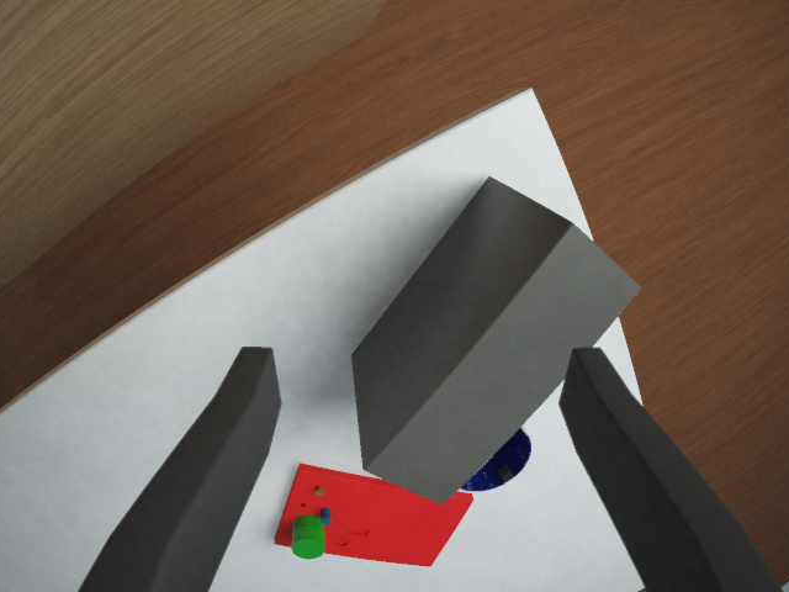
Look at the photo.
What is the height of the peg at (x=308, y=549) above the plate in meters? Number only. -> 0.04
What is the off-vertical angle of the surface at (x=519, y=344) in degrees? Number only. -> 90
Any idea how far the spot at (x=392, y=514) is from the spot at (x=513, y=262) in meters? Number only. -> 0.36
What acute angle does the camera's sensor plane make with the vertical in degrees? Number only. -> 66
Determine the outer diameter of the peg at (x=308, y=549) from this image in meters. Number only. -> 0.04
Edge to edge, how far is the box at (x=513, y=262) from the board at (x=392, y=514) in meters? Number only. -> 0.12
